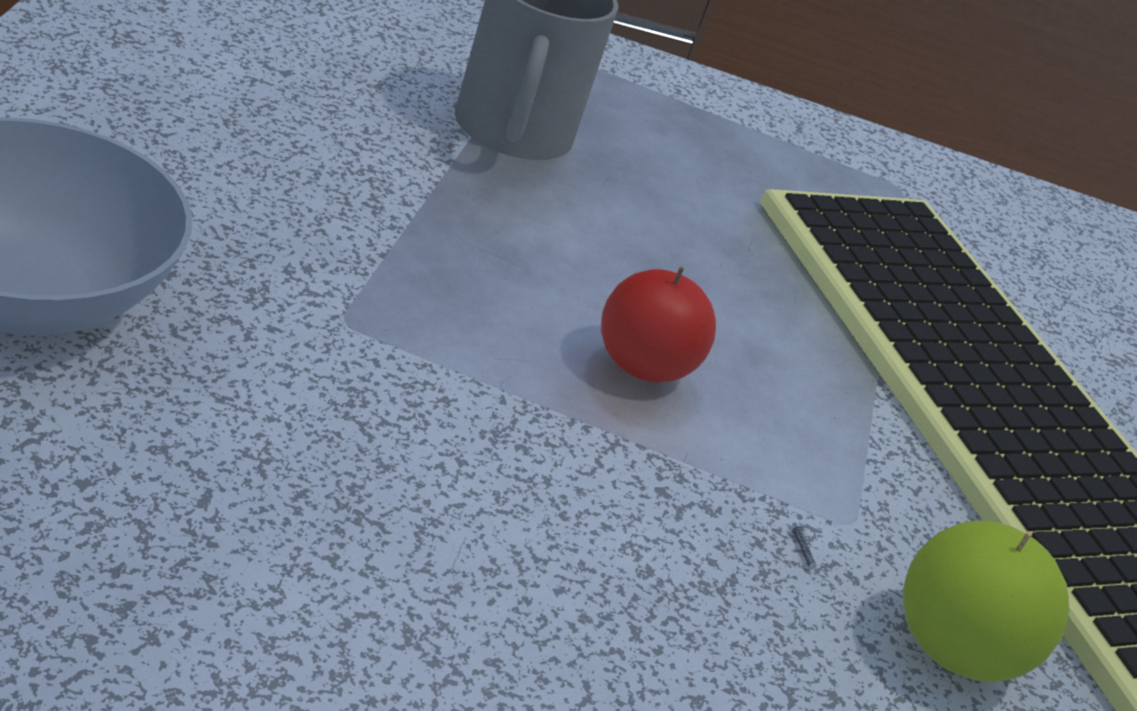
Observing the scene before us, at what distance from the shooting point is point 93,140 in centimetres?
74.2

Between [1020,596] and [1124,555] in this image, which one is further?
[1124,555]

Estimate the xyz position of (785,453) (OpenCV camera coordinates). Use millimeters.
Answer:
(114, 52, 785)

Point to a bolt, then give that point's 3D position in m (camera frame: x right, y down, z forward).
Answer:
(803,544), at (0.114, 0.092, 0.725)

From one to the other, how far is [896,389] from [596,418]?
19.5 cm

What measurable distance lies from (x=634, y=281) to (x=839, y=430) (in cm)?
14.3

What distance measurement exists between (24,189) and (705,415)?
364 millimetres

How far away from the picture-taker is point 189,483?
2.121 ft

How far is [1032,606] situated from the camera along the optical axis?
2.134 feet

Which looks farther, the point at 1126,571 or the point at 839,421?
the point at 839,421

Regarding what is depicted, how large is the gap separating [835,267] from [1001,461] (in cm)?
17.6

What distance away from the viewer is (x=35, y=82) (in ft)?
2.809

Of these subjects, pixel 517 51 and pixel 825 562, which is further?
pixel 517 51

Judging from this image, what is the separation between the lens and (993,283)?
3.170 feet

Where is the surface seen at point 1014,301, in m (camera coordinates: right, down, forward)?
(0.294, -0.035, 0.986)

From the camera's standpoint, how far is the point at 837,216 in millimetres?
971

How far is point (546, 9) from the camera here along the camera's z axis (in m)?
0.968

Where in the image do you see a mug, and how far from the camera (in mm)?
[532, 74], 876 mm

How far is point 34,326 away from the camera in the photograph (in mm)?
654
